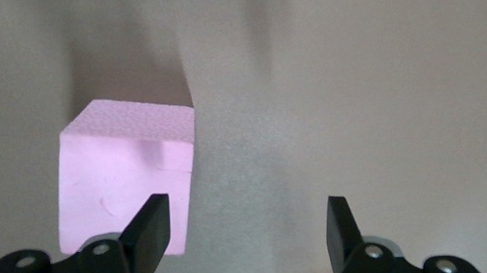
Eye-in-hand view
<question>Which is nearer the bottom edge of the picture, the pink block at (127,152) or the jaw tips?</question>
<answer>the jaw tips</answer>
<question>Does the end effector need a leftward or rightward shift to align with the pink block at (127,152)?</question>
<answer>left</answer>
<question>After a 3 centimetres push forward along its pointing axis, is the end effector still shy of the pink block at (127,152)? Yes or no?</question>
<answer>no</answer>
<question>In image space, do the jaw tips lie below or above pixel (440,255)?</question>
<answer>above</answer>
